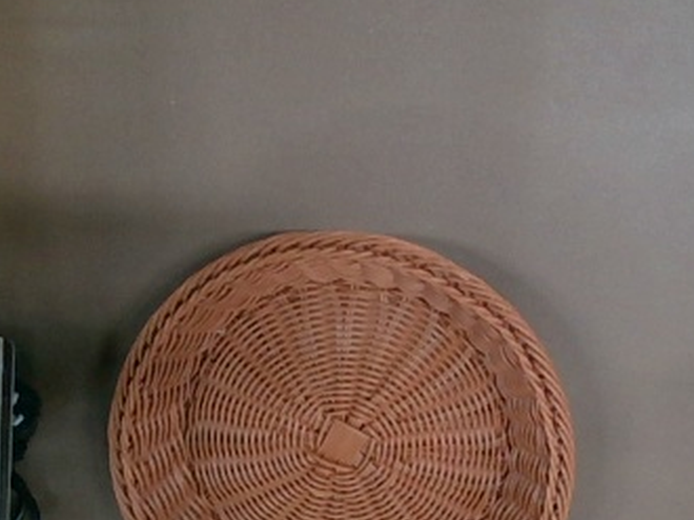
The range from the camera to point (554,198) is 51.6 cm.
Point (356,422) appears at a camera distance of 54.6 cm.
Between point (57,26) and point (528,306), the distance is 35.0 cm.
